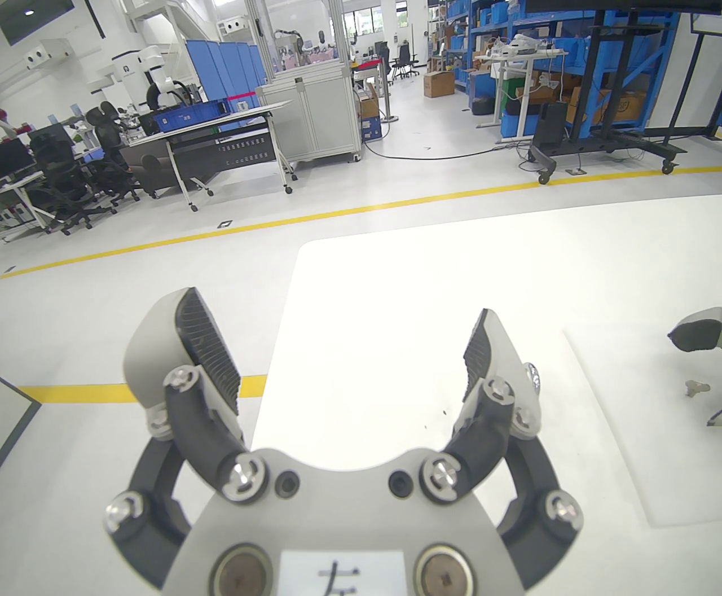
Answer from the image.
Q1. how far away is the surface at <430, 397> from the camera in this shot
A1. ~29 centimetres.

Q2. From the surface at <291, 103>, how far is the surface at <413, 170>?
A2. ~147 centimetres.

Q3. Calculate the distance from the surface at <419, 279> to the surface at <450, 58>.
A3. ~721 centimetres.

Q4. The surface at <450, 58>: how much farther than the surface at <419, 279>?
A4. ~488 centimetres.

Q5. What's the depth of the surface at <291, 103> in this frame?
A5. ~274 centimetres.

